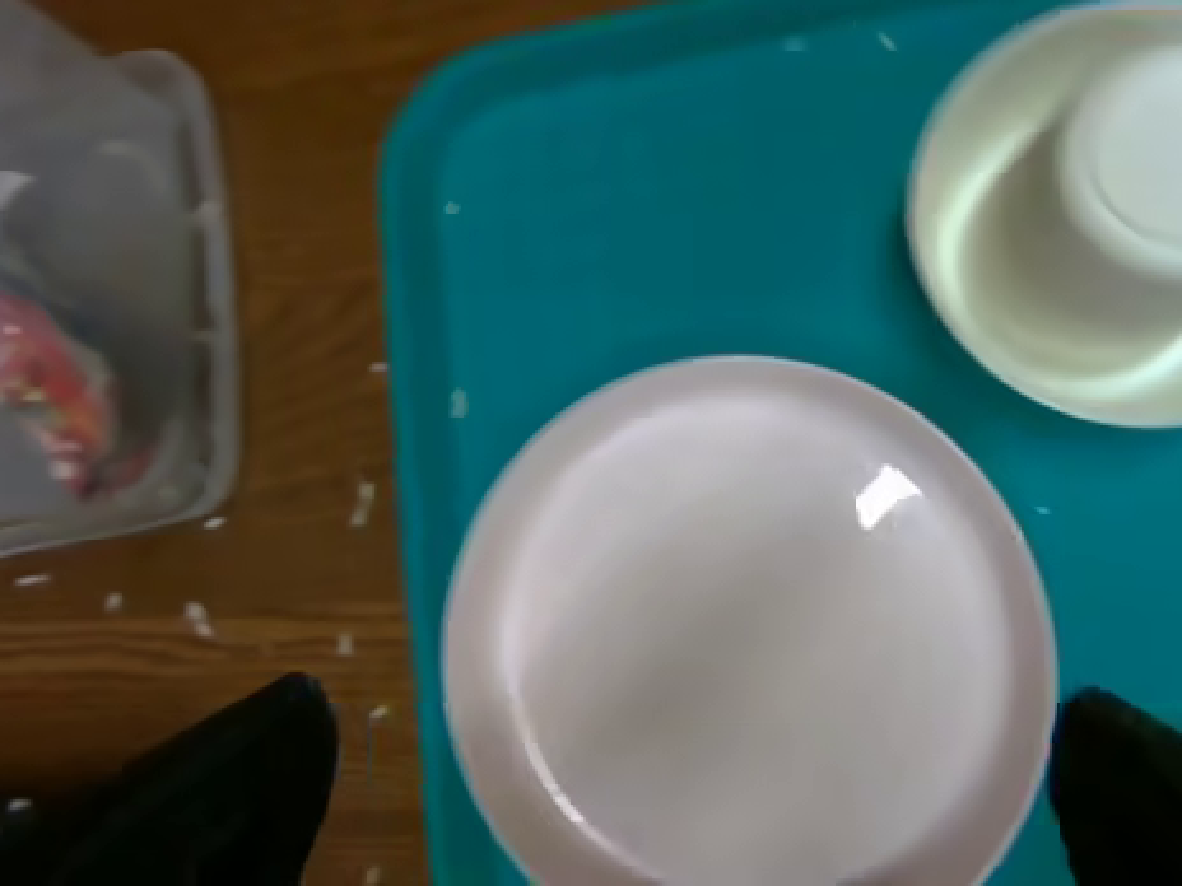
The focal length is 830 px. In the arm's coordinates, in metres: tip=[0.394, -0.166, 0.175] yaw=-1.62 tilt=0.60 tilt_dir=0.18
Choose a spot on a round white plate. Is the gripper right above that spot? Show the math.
Round white plate: pixel (752, 642)
Where the gripper would land: (775, 606)
Offset right in the image ≈ -0.006 m
Offset up in the image ≈ -0.012 m
Image right, in the arm's axes = (cos(yaw), sin(yaw)) = (cos(-1.62), sin(-1.62)) = (-0.049, -0.999)
Image up, in the arm's axes = (-sin(yaw), cos(yaw)) = (0.999, -0.049)
Move = offset right · image right + offset up · image up = -0.006 · (-0.049, -0.999) + (-0.012) · (0.999, -0.049) = (-0.012, 0.007) m
New position = tip + move = (0.394, -0.166) + (-0.012, 0.007) = (0.382, -0.159) m
Length of the move = √((-0.012)² + 0.007²) = 0.014 m
Lined up (within 0.02 m)? 0.014 < 0.02, so yes
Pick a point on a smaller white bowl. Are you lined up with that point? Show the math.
Smaller white bowl: pixel (1155, 324)
Where the gripper would land: (775, 606)
Offset right in the image ≈ 0.098 m
Offset up in the image ≈ 0.075 m
Image right, in the arm's axes = (cos(yaw), sin(yaw)) = (cos(-1.62), sin(-1.62)) = (-0.049, -0.999)
Image up, in the arm's axes = (-sin(yaw), cos(yaw)) = (0.999, -0.049)
Move = offset right · image right + offset up · image up = 0.098 · (-0.049, -0.999) + 0.075 · (0.999, -0.049) = (0.070, -0.102) m
New position = tip + move = (0.394, -0.166) + (0.070, -0.102) = (0.464, -0.268) m
Length of the move = √(0.070² + (-0.102)²) = 0.124 m
Lined up (within 0.02 m)? 0.124 ≥ 0.02, so no
